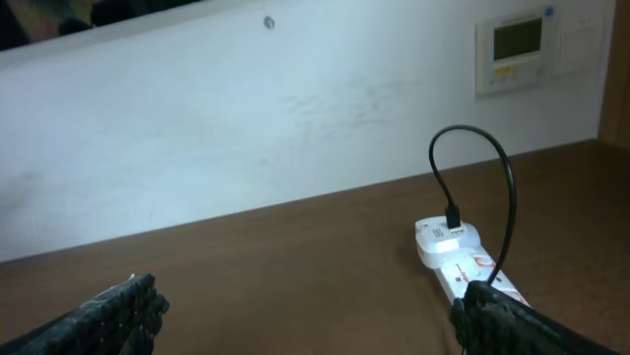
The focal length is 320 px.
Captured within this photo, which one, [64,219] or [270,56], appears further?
[64,219]

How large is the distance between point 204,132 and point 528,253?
551mm

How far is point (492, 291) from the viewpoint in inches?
3.21

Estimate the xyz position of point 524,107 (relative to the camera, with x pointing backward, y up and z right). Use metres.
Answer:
(-0.609, 0.131, 0.407)

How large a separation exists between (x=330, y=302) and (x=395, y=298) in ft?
0.264

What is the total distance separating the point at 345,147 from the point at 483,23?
12.54 inches

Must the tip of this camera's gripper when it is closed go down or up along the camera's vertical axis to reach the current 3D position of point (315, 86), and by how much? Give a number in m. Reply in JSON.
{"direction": "up", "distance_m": 0.198}

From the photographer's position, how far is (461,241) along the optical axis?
1.228ft

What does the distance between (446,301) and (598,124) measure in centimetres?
54.7

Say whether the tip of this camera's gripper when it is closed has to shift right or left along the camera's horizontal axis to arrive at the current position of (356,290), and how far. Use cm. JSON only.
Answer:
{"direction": "right", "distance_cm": 5.8}

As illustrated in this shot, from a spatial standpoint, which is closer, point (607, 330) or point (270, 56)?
point (607, 330)

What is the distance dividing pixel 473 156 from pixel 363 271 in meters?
0.372

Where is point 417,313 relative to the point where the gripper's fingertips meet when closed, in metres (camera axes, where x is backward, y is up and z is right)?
(-0.265, -0.120, 0.120)

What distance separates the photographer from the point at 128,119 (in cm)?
58.9

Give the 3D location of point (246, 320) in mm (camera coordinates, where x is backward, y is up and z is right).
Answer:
(-405, -183, -83)

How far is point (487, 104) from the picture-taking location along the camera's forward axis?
603 mm

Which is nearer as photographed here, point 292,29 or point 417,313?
point 417,313

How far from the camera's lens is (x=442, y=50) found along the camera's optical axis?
0.562 meters

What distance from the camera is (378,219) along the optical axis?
1.789 feet

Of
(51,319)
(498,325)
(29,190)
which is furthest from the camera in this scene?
(29,190)

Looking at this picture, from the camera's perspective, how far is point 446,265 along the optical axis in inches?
14.76

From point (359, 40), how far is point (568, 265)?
442mm

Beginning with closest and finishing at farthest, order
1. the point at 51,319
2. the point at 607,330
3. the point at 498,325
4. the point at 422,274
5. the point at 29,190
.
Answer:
the point at 498,325 < the point at 607,330 < the point at 422,274 < the point at 51,319 < the point at 29,190

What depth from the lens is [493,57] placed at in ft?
1.827

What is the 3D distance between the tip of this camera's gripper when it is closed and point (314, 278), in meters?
0.369

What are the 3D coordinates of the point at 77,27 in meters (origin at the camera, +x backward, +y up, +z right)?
(-0.526, 0.248, -0.391)

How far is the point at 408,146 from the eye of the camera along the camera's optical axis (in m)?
0.631
